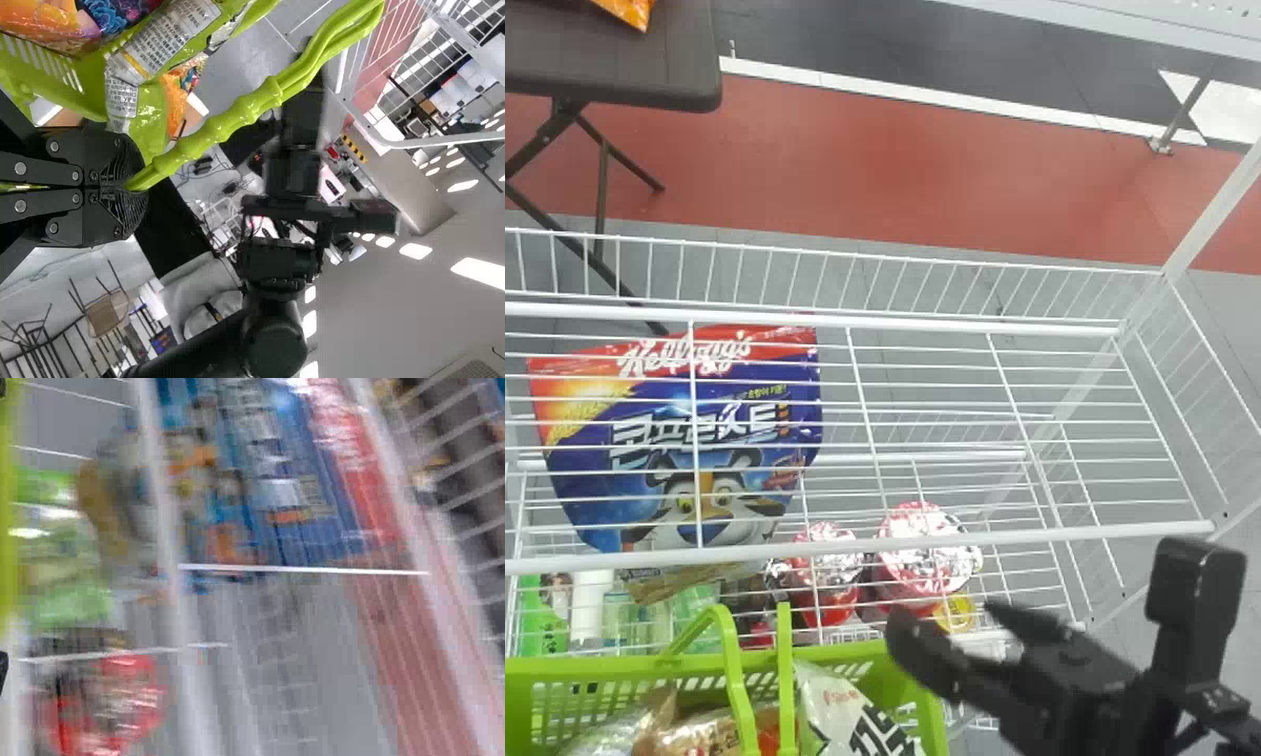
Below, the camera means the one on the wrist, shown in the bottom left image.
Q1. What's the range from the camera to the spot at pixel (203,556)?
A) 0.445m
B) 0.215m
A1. A

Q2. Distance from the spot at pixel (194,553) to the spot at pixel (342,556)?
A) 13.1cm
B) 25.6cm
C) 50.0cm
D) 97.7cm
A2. A

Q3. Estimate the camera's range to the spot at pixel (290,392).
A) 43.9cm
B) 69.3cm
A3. A

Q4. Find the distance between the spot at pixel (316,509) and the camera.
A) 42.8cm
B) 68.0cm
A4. A

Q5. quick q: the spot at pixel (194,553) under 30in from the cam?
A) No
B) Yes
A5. B

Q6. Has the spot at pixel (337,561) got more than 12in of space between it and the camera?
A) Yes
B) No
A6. A

